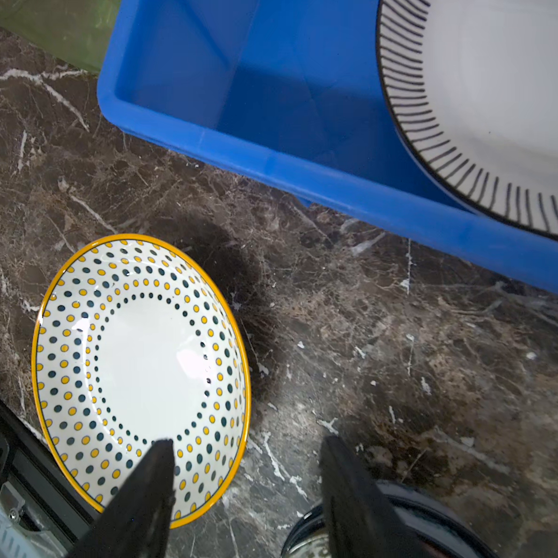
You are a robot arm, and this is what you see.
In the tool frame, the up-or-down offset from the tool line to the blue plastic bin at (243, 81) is 4.0 in up.
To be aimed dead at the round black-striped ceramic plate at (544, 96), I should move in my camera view up.
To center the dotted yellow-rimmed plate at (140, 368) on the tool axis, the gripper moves 3.5 in left and 3.8 in down.
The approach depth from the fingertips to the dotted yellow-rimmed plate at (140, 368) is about 5.6 in.
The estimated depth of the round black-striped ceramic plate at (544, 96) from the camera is 5.9 in.
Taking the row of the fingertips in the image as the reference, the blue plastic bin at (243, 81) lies above it.
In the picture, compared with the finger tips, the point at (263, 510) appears lower.
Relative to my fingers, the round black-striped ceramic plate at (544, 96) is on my right.
